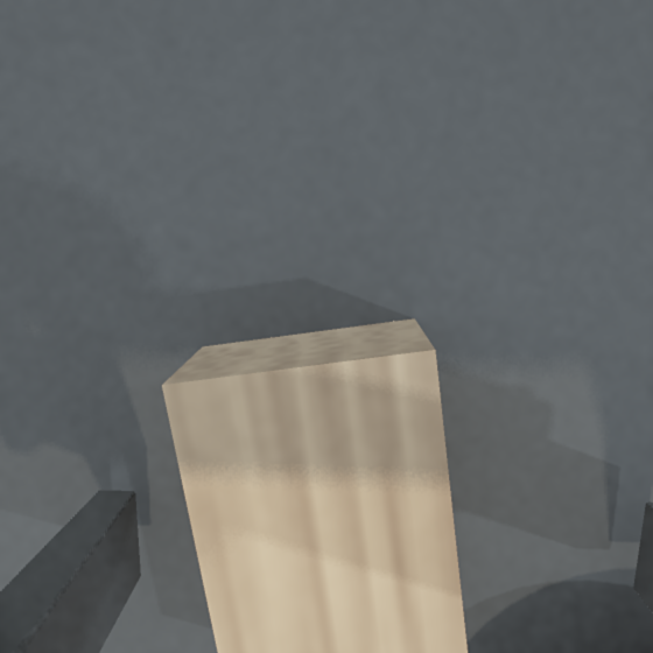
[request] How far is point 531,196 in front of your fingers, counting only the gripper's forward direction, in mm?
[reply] approx. 10 mm
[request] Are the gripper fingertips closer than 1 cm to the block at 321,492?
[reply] no
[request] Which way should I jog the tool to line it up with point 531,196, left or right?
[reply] right
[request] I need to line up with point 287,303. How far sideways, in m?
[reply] left by 0.019 m
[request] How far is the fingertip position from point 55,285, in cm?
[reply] approx. 7.8 cm
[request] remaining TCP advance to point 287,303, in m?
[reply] approx. 0.010 m
